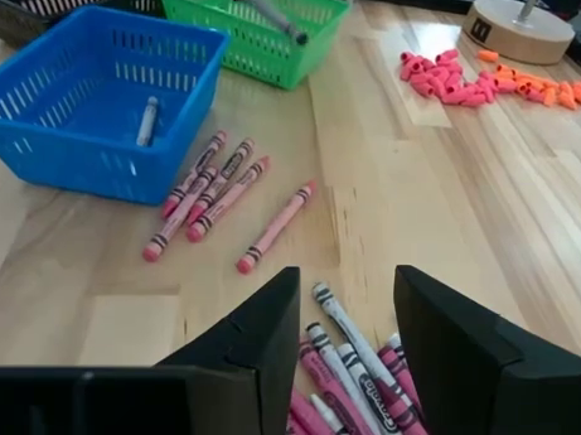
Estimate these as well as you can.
If the image were flipped top-to-bottom, would the pink crayon at pixel [242, 153] lie to the right or left of the pinkish-red crayon at pixel [337, 399]?
a) left b) right
a
If this picture were rotated 180 degrees, would the pinkish-red crayon at pixel [337, 399] end up to the left or right of the pink crayon at pixel [242, 153]?
a) left b) right
a
If both were the same real size, which would look smaller in the photo: the pink crayon at pixel [242, 153] or the pinkish-red crayon at pixel [337, 399]?
a) the pink crayon b) the pinkish-red crayon
a
